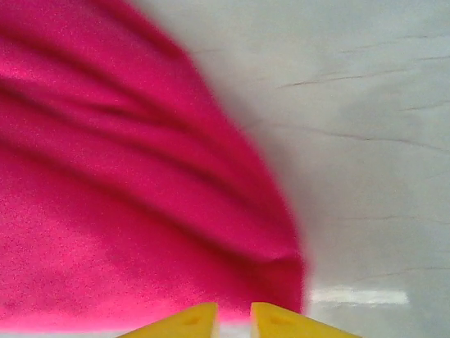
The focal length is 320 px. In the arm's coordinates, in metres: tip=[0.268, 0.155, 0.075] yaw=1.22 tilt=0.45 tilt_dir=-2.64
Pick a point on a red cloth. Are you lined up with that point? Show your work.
Red cloth: at (126, 208)
Spot straight below the gripper: (273, 261)
Offset right in the picture: about -0.068 m
Offset up in the picture: about 0.020 m
Picture right, in the arm's axes = (cos(yaw), sin(yaw)) = (cos(1.22), sin(1.22)) = (0.344, 0.939)
Picture up, in the arm's axes = (-sin(yaw), cos(yaw)) = (-0.939, 0.344)
Move = offset right * picture right + offset up * picture up = -0.068 * (0.344, 0.939) + 0.020 * (-0.939, 0.344) = (-0.042, -0.057) m
New position = tip + move = (0.268, 0.155) + (-0.042, -0.057) = (0.226, 0.098) m
Distance to move = sqrt((-0.042)^2 + (-0.057)^2) = 0.071 m
Lined up (within 0.02 m)? 0.071 >= 0.02, so no
